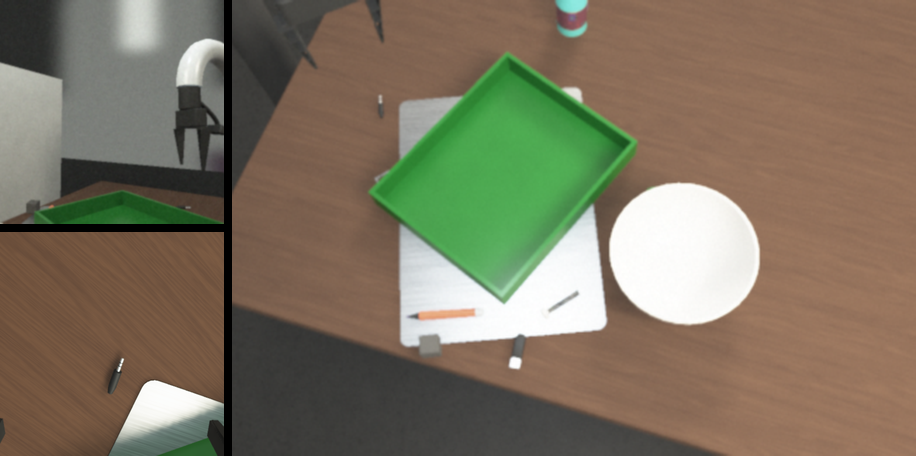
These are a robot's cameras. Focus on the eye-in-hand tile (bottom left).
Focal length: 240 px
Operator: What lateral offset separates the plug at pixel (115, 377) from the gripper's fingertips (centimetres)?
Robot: right: 0.8 cm
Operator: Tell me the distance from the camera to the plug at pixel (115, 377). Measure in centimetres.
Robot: roughly 21.4 cm
